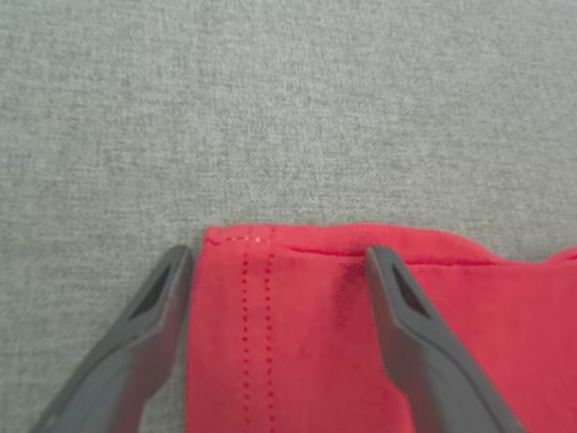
Query: Ranking the point at (31,358) and the point at (525,391) by distance from the camera, which comes out farther? Answer in a sentence.
Result: It's the point at (525,391).
Query: Work out whether the point at (402,235) or the point at (445,55) is the more distant one. Answer in a sentence.
Result: That's the point at (445,55).
Query: How far does the point at (520,243) sit from the point at (445,55)? I need it in centimeters. Tell me briefly.
Result: Around 5.6 centimeters.
Query: Guess how far the point at (523,291) is from the lens. I need it in centimeters. Tell me briefly.
Result: Close to 10.9 centimeters.
Query: So how far away from us is the point at (520,243) in this picture? I need it in centimeters. Tell me briefly.
Result: Somewhere near 11.0 centimeters.
Query: Looking at this photo, what's the depth of the point at (160,265)? I need it in centimeters. Answer in a sentence.
Result: It's 8.7 centimeters away.
Query: Estimate the distance that separates the point at (402,235) and the point at (525,391). I need it in centimeters. Tell me briefly.
Result: Around 4.8 centimeters.
Query: Using depth, how far is the point at (31,358) from the point at (523,291)? I need it in centimeters. Tell me briefly.
Result: About 11.0 centimeters, straight-line.
